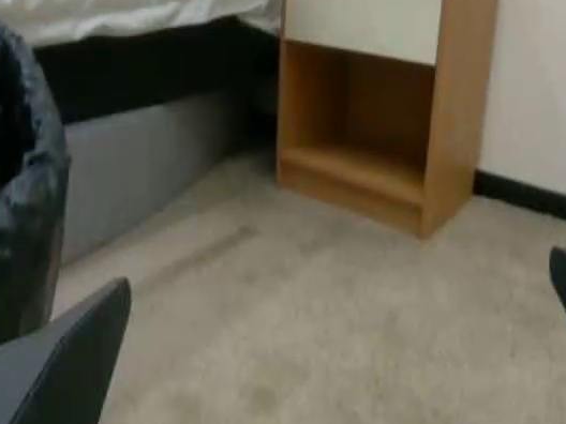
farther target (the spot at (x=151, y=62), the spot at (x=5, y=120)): the spot at (x=151, y=62)
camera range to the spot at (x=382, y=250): 106cm
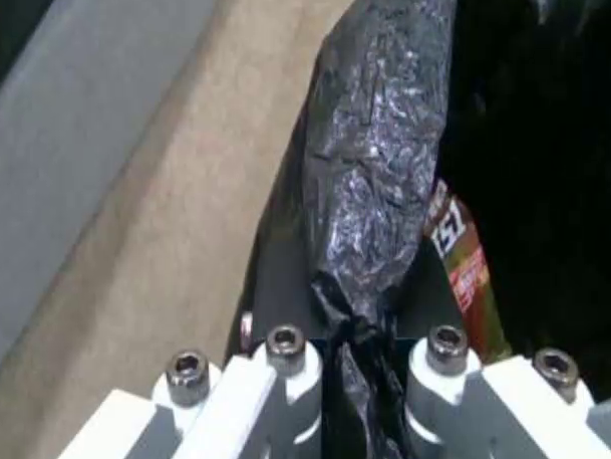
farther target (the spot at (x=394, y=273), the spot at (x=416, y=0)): the spot at (x=416, y=0)
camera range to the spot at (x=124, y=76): 54cm
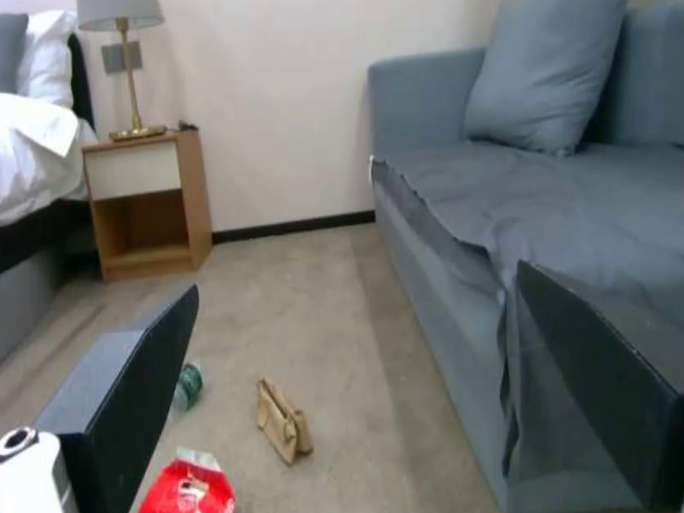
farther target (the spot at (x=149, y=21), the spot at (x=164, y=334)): the spot at (x=149, y=21)
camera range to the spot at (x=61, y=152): 129cm
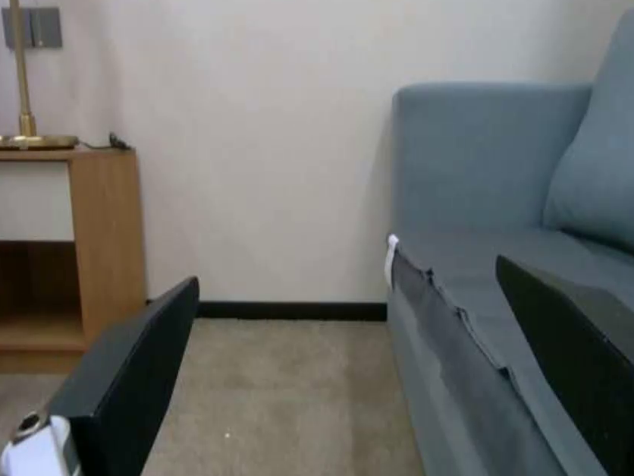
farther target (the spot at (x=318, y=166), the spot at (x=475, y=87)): the spot at (x=318, y=166)
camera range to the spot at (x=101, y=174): 101cm
